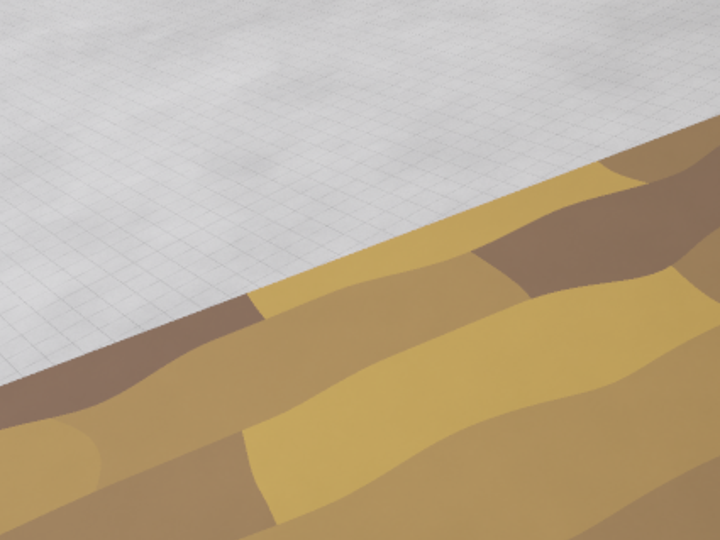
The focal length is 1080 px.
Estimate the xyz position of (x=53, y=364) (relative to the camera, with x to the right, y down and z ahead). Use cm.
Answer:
(-8.5, 2.6, 29.6)

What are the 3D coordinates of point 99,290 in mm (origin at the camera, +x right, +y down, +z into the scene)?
(-80, 6, 328)

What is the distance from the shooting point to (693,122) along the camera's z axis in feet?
1.172

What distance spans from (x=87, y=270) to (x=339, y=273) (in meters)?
0.086

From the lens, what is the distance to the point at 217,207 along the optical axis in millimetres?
363

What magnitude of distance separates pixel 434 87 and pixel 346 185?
80mm

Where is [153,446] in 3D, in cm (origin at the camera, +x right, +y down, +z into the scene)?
(-4.9, 4.2, 25.6)

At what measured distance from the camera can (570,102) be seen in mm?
387

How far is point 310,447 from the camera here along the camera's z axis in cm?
24.6

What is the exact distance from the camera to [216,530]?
0.748 feet

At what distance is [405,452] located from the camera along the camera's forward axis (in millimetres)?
240

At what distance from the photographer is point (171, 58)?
0.502 meters

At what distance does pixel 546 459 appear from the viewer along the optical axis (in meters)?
0.230

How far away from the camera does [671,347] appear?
0.256 m
